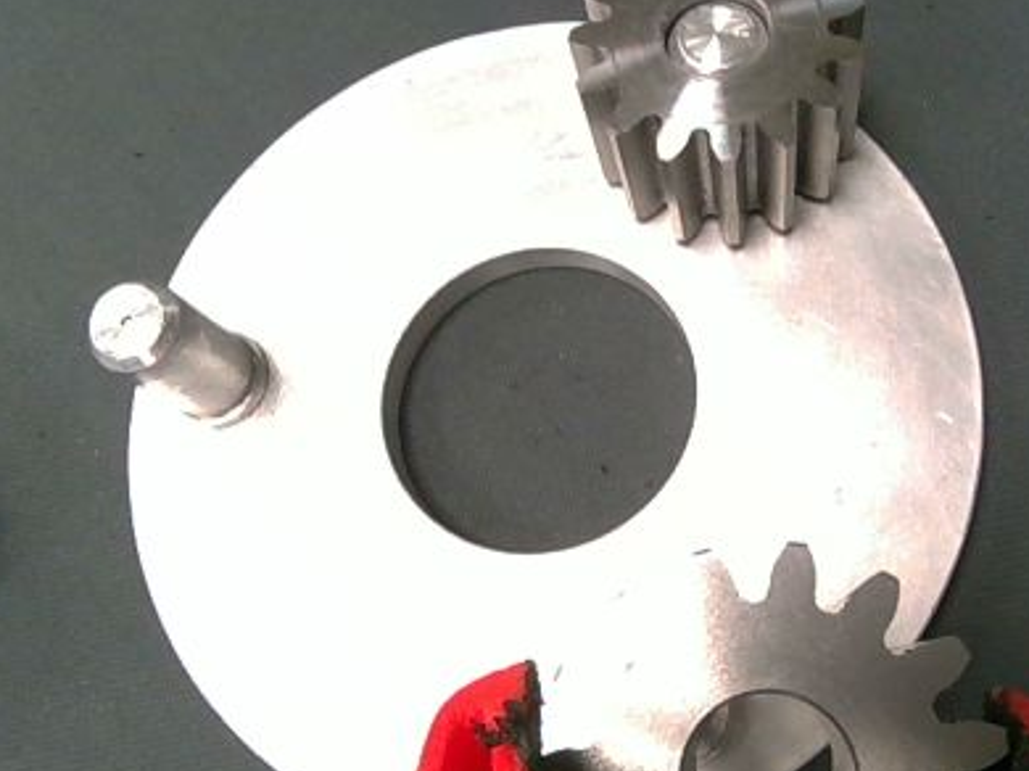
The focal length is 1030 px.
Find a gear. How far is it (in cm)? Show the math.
Location: (716, 59)
Endpoints: (590, 115), (859, 42)
Apparent size = √((859 − 590)² + (115 − 42)²) = 279 px
Physical size ≈ 3.8 cm
Distance = focal length × physical size / apparent size = 1030 × 3.8 / 279 = 14.0 cm
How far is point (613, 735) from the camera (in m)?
0.085
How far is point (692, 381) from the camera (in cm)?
16.1
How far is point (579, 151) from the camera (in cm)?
16.6
